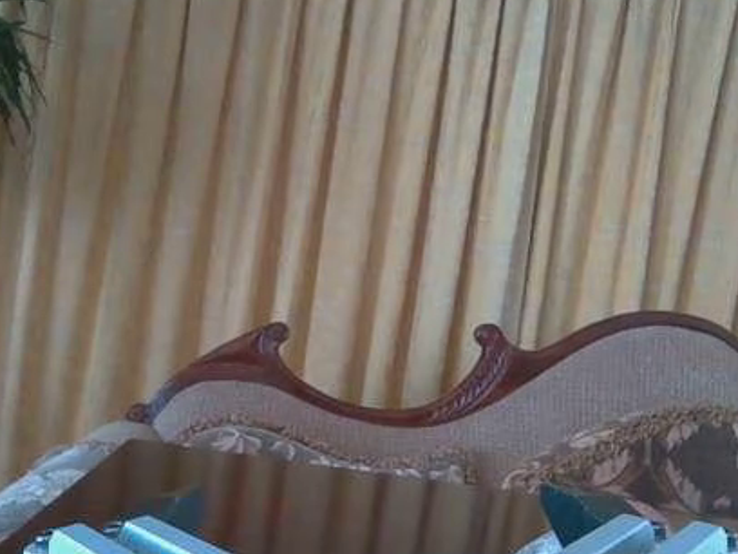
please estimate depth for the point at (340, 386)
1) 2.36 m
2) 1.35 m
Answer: 1
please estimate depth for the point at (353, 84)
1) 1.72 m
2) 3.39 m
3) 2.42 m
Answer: 3
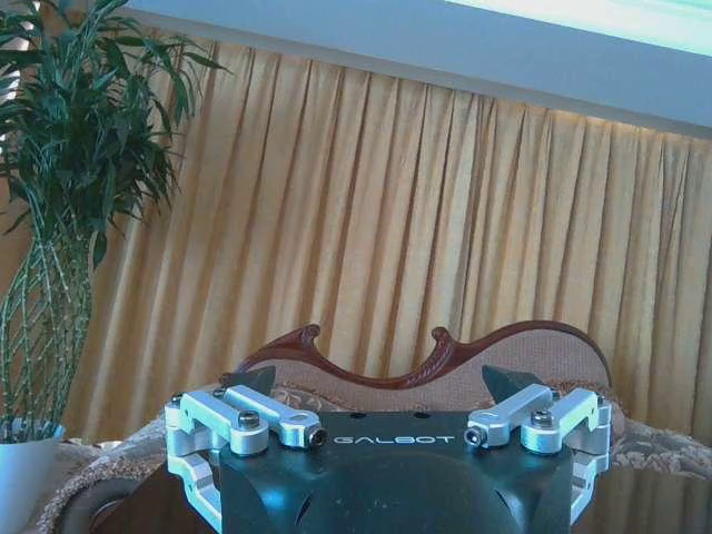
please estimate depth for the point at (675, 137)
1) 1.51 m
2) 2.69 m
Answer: 2
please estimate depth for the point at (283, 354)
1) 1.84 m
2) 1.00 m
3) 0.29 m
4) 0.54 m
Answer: 1
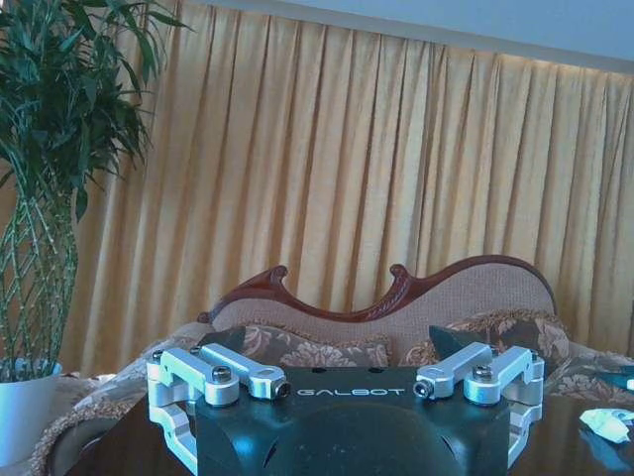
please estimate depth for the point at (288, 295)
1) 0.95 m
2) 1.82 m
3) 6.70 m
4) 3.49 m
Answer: 2
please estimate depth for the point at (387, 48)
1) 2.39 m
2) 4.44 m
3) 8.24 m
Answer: 1
